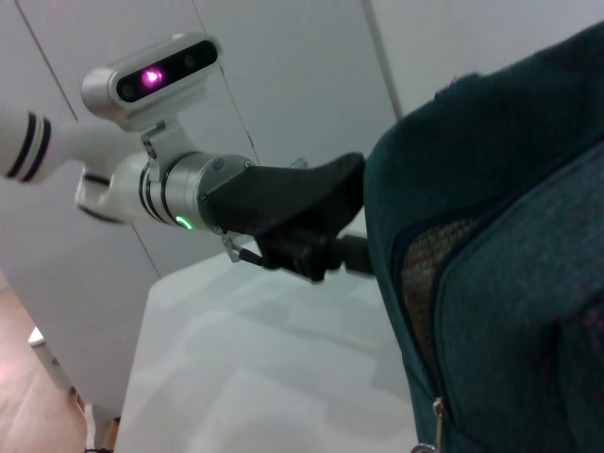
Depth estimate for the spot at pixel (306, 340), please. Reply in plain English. Approximately 0.44 m.
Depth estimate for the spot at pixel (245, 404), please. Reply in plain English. Approximately 0.39 m.
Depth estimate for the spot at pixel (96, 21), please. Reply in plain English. Approximately 1.24 m.
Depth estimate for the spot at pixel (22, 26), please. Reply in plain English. Approximately 1.21 m.
